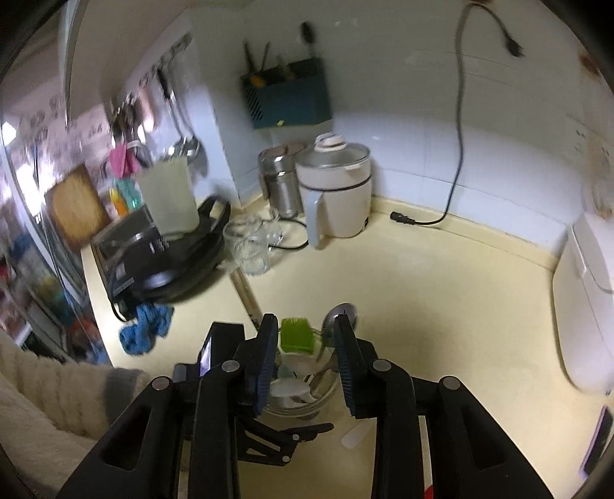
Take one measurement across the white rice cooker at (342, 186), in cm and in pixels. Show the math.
Actual span ≈ 15.4 cm
Edges: (300, 194), (371, 182)
Apparent span = √((371 - 300)² + (194 - 182)²) = 72 px
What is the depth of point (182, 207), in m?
0.474
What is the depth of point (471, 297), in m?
0.360
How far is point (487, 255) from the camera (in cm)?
42.6
